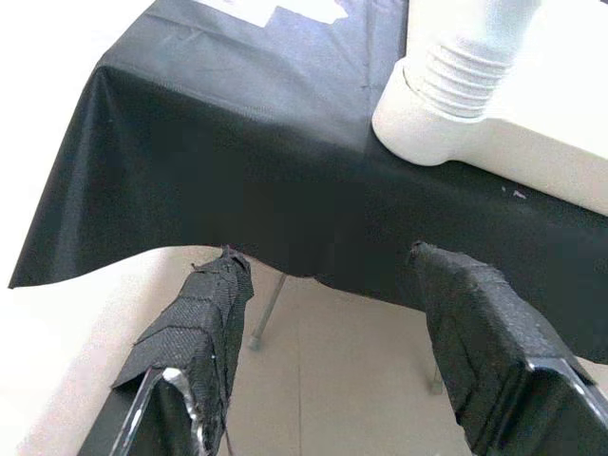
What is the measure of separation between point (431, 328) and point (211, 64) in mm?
261

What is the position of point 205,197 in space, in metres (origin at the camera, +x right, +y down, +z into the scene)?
(-0.082, -0.022, 0.313)

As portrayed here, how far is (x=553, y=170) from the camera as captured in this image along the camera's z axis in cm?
26.4

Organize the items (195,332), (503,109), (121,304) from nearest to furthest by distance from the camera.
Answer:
(195,332), (503,109), (121,304)

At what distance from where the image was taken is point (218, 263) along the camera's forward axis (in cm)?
9.5

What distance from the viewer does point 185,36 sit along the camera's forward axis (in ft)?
0.97

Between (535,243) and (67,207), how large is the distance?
35.7cm

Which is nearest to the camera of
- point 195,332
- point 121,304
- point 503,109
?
point 195,332

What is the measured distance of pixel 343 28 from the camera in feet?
1.20

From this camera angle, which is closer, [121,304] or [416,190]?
[416,190]

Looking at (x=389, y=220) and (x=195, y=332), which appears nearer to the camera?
(x=195, y=332)

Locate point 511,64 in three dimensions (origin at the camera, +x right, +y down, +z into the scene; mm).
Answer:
(112, -87, 211)

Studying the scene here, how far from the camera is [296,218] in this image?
30.9 centimetres

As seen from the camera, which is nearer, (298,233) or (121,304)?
(298,233)

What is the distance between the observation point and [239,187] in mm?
301

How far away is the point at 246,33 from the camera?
320 millimetres

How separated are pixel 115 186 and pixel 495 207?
0.961 ft

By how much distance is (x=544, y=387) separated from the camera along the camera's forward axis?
0.194ft

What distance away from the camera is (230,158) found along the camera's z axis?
28.6 cm

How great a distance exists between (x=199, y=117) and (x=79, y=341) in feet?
2.22

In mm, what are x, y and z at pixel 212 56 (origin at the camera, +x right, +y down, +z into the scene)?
(-72, -126, 291)

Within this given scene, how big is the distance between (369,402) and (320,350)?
0.15 meters

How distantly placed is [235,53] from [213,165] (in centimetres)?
9.0
